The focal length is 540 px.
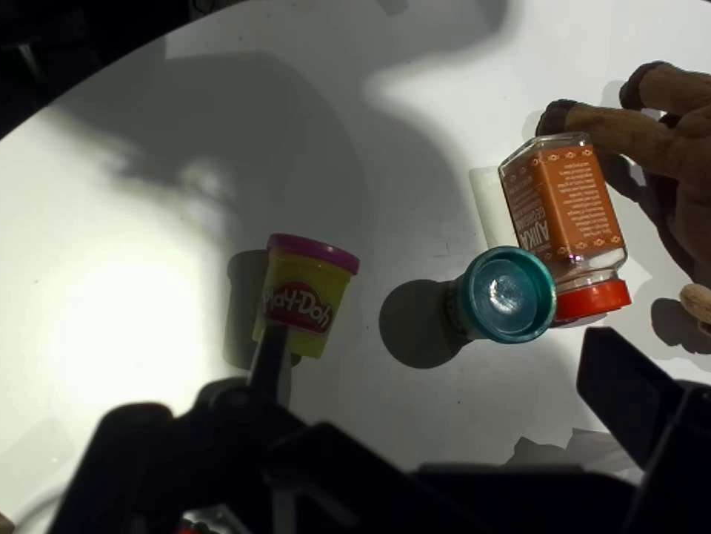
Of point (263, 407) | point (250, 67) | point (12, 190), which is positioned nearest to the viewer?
point (263, 407)

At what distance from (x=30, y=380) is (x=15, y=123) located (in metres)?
0.14

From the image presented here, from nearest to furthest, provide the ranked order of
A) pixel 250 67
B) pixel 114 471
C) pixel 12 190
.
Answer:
pixel 114 471, pixel 12 190, pixel 250 67

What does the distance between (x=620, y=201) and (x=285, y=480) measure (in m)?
0.35

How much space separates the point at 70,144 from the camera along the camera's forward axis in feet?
0.96

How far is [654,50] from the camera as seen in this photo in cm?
40.4

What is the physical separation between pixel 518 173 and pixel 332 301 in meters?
0.15

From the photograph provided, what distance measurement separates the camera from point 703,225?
1.132 feet

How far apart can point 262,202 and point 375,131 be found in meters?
0.09

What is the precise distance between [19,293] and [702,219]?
394mm

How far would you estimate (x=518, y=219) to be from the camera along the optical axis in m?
0.34

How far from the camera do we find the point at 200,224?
30.3 centimetres

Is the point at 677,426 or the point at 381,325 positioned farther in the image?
the point at 381,325

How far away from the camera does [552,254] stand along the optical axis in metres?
0.32

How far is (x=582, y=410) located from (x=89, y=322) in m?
0.29

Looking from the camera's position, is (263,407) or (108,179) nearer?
(263,407)

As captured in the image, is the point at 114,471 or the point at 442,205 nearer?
the point at 114,471

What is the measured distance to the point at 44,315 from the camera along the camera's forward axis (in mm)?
274

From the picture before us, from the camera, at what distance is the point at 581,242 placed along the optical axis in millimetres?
313

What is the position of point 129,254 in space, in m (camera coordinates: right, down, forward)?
(-0.123, -0.007, 0.290)

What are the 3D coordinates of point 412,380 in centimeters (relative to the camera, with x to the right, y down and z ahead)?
(3.3, 6.5, 31.4)

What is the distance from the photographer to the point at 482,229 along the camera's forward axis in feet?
1.13

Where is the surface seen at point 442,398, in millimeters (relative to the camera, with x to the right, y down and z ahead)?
(50, 76, 315)
